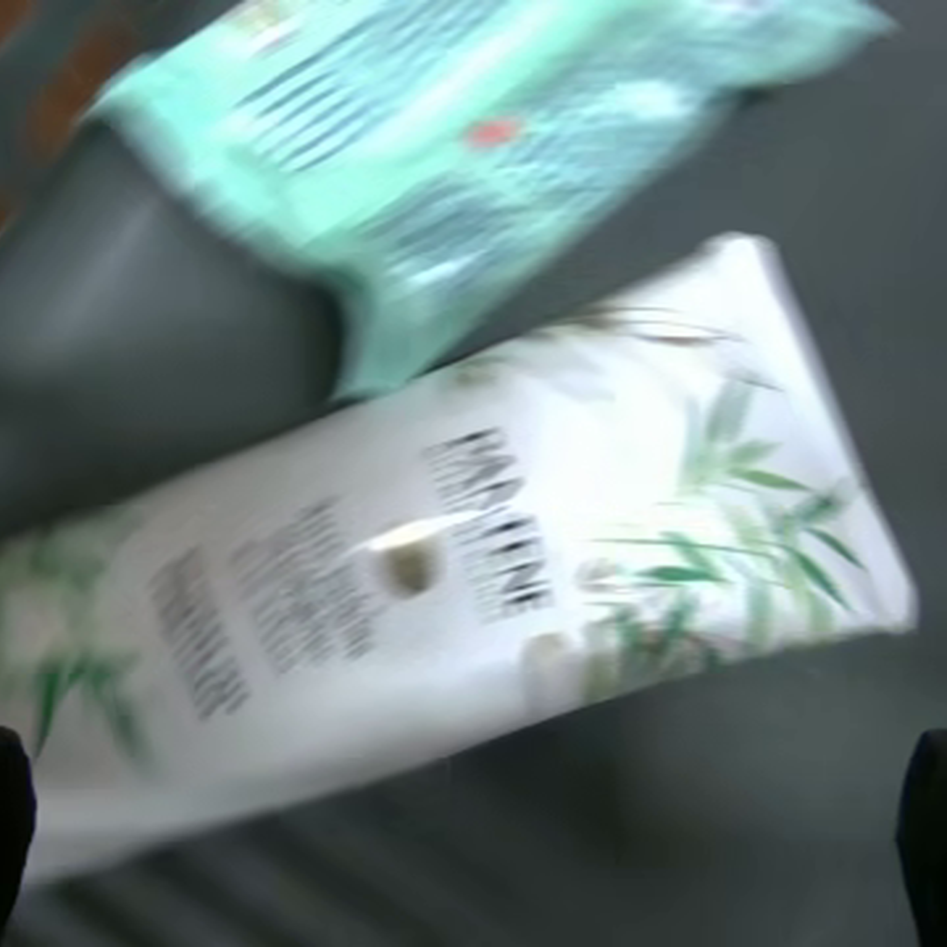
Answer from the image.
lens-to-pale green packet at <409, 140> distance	15 cm
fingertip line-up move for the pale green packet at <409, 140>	left by 1 cm; up by 6 cm
